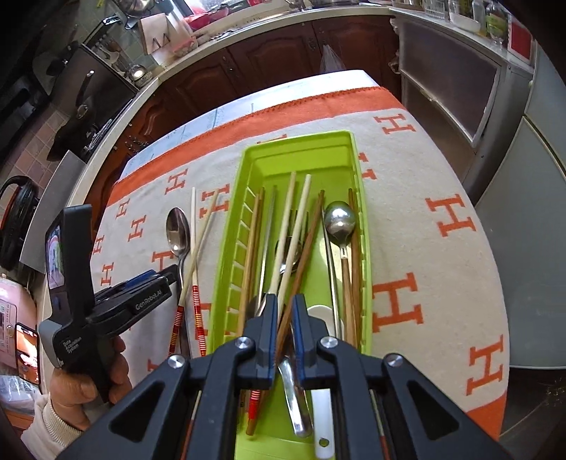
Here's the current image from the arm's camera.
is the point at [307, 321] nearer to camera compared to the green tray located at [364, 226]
yes
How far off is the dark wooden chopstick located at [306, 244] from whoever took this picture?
19.5 centimetres
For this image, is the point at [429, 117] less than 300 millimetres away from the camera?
no
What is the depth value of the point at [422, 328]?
14.2 centimetres
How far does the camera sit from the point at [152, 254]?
27.4 centimetres
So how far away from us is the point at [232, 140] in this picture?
31.8 centimetres
